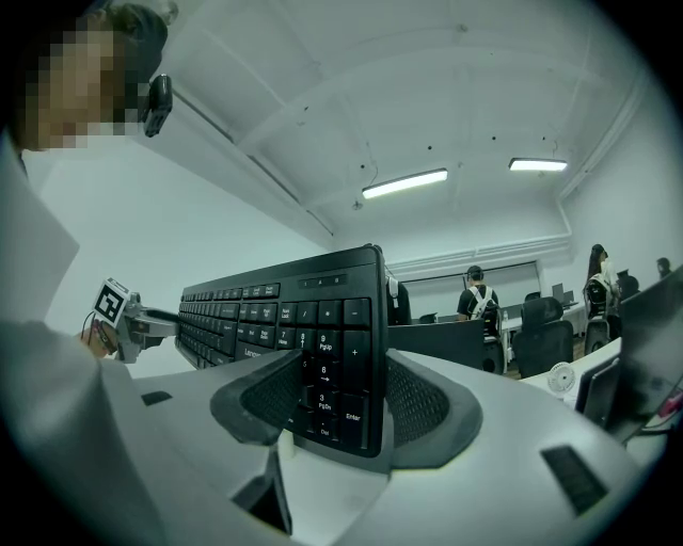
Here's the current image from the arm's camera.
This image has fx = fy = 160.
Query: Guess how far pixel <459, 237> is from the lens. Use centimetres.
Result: I'd estimate 270.5 centimetres.
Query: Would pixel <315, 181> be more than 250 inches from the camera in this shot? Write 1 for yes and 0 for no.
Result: 0
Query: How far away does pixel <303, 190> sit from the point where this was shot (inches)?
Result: I'd say 115.4 inches.
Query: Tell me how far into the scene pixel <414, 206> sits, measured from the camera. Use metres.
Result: That's 3.178 metres.
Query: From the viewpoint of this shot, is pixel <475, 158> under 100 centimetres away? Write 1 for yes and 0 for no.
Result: 0
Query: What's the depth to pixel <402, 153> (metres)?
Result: Roughly 2.161 metres.
